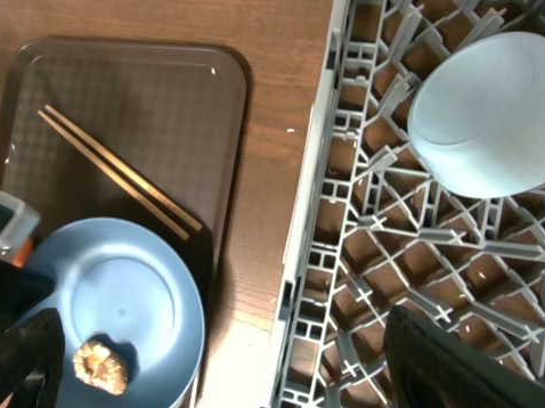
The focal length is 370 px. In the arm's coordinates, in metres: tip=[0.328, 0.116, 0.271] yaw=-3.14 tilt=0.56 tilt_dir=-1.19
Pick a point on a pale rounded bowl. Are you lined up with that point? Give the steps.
Pale rounded bowl: pixel (493, 114)
Where the gripper would land: (284, 273)
Gap right in the picture ≈ 0.140 m
Gap up in the picture ≈ 0.108 m
Picture right, in the arm's axes = (cos(yaw), sin(yaw)) = (cos(-3.14), sin(-3.14)) = (-1.000, -0.002)
Picture up, in the arm's axes = (-sin(yaw), cos(yaw)) = (0.002, -1.000)
Move = gap right × picture right + gap up × picture up = 0.140 × (-1.000, -0.002) + 0.108 × (0.002, -1.000) = (-0.140, -0.108) m
Goal = tip + move = (0.328, 0.116) + (-0.140, -0.108) = (0.188, 0.008) m
Length of the move = √((-0.140)² + (-0.108)²) = 0.177 m
Lined up (within 0.02 m)? 0.177 ≥ 0.02, so no
